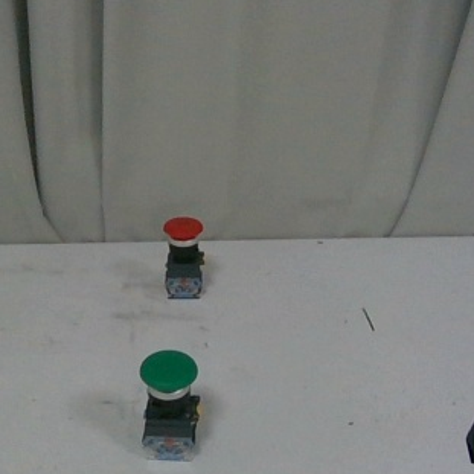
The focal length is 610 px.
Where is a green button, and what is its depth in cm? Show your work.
Location: (169, 371)
Opposite edges: (140, 371), (197, 371)
Apparent size = 197 - 140 = 57 px
True size: about 3.8 cm
Distance = focal length * true size / apparent size = 610 * 3.8 / 57 = 40.7 cm
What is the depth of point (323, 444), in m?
0.44
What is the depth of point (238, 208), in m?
0.68
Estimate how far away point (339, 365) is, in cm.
52.0
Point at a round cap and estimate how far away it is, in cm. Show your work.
Location: (183, 229)
Opposite edges: (163, 229), (201, 229)
Apparent size = 201 - 163 = 38 px
True size: about 3.6 cm
Distance = focal length * true size / apparent size = 610 * 3.6 / 38 = 57.8 cm
